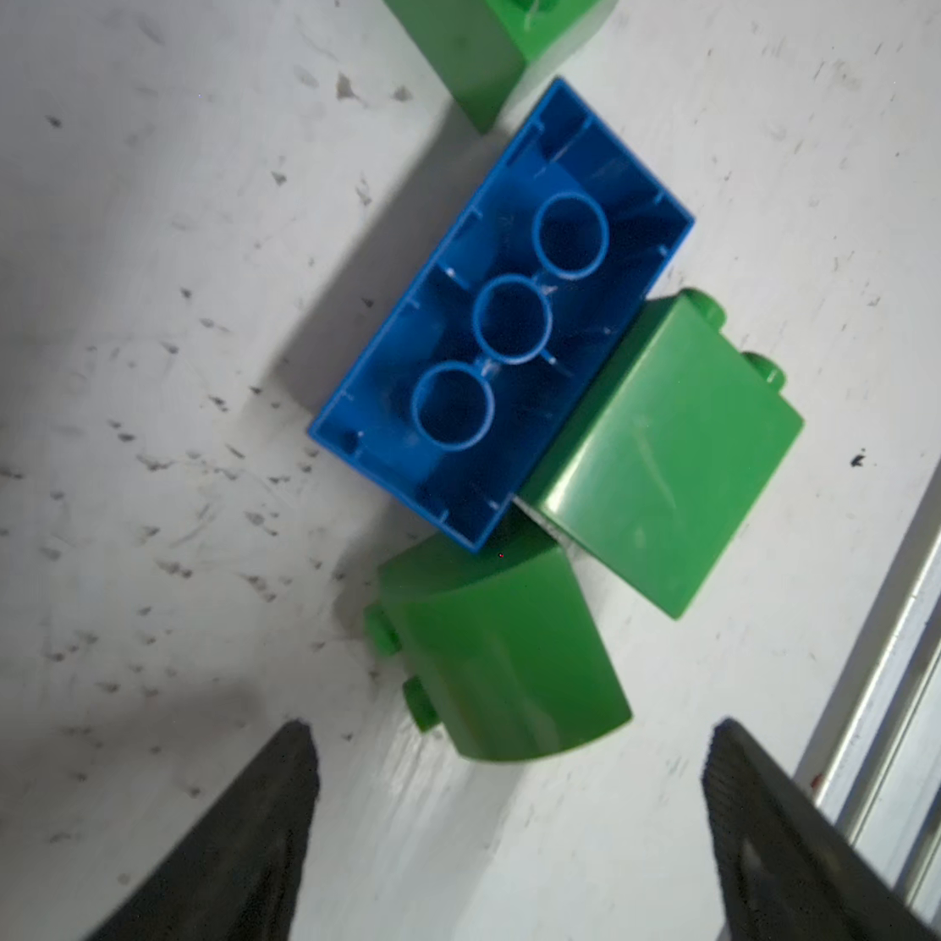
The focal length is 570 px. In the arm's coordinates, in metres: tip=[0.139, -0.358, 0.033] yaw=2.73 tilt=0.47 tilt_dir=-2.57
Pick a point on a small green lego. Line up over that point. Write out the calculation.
Small green lego: at (485, 618)
Where the gripper would land: (503, 750)
Offset right in the picture ≈ -0.004 m
Offset up in the picture ≈ 0.023 m
Picture right, in the arm's axes = (cos(yaw), sin(yaw)) = (cos(2.73), sin(2.73)) = (-0.916, 0.400)
Picture up, in the arm's axes = (-sin(yaw), cos(yaw)) = (-0.400, -0.916)
Move = offset right * picture right + offset up * picture up = -0.004 * (-0.916, 0.400) + 0.023 * (-0.400, -0.916) = (-0.006, -0.023) m
Target = tip + move = (0.139, -0.358) + (-0.006, -0.023) = (0.133, -0.381) m
Distance to move = sqrt((-0.006)^2 + (-0.023)^2) = 0.024 m
Lined up before moving (within 0.02 m)? 0.024 >= 0.02, so no
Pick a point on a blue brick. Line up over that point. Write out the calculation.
Blue brick: at (473, 371)
Where the gripper would land: (503, 750)
Offset right in the picture ≈ -0.004 m
Offset up in the picture ≈ 0.058 m
Picture right, in the arm's axes = (cos(yaw), sin(yaw)) = (cos(2.73), sin(2.73)) = (-0.916, 0.400)
Picture up, in the arm's axes = (-sin(yaw), cos(yaw)) = (-0.400, -0.916)
Move = offset right * picture right + offset up * picture up = -0.004 * (-0.916, 0.400) + 0.058 * (-0.400, -0.916) = (-0.020, -0.055) m
Target = tip + move = (0.139, -0.358) + (-0.020, -0.055) = (0.119, -0.413) m
Distance to move = sqrt((-0.020)^2 + (-0.055)^2) = 0.059 m
Lined up before moving (within 0.02 m)? 0.059 >= 0.02, so no
